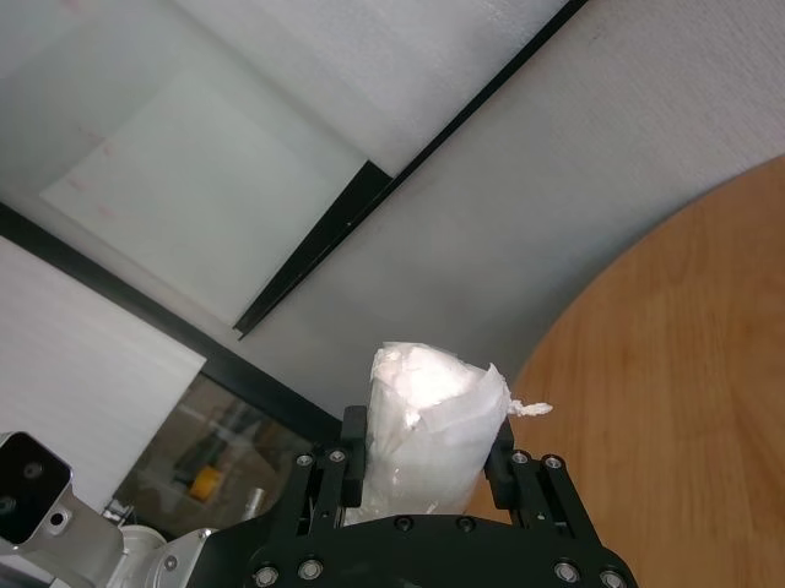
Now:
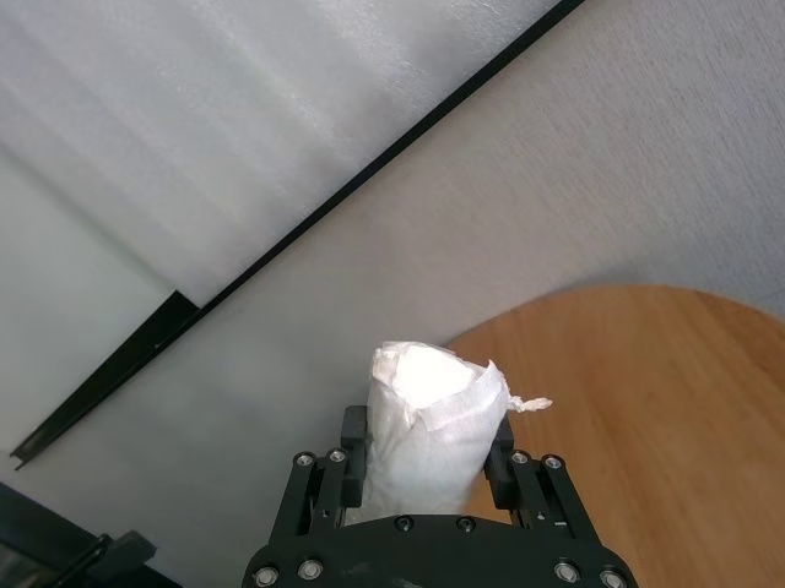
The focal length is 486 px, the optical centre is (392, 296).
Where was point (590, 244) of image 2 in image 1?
out of view
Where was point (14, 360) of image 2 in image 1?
[227, 246]
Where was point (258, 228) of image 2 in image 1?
[461, 72]
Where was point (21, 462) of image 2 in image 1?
[242, 334]
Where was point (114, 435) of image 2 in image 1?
[313, 312]
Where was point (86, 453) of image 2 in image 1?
[290, 328]
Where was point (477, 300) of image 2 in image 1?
[754, 136]
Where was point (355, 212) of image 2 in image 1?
[587, 31]
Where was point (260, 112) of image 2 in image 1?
out of view
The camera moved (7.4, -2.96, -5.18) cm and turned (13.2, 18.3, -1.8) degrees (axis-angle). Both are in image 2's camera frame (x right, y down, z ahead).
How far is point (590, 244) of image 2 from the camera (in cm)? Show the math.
Match in image 1: out of view, so can't triangulate
Depth ≈ 51.2 cm
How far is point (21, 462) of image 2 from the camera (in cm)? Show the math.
Match in image 1: (242, 334)
Lens distortion: small
Without the rotation = (242, 334) rotated by (-13.2, -18.3, 1.8) degrees = (28, 461)
Shift in x = 28 - 21 = 7 px, too small to triangulate
Depth ≈ 161.6 cm
